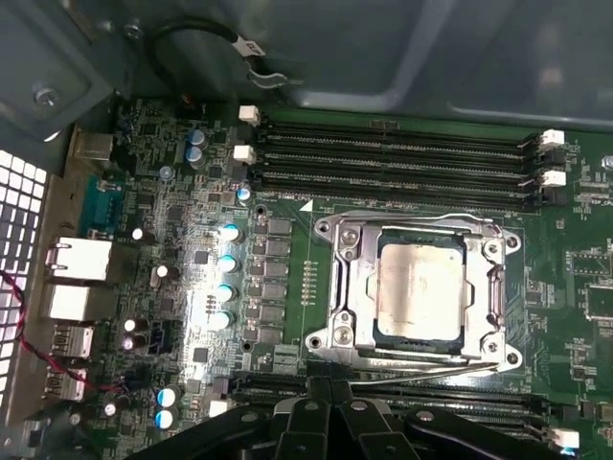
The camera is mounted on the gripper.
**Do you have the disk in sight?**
no

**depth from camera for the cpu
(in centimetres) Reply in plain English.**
I'd say 17.9 cm.

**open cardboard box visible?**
no

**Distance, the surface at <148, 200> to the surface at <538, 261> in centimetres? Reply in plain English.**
It comes to 20.0 cm.

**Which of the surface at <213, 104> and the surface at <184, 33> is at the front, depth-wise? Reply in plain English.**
The surface at <184, 33> is the nearer one.

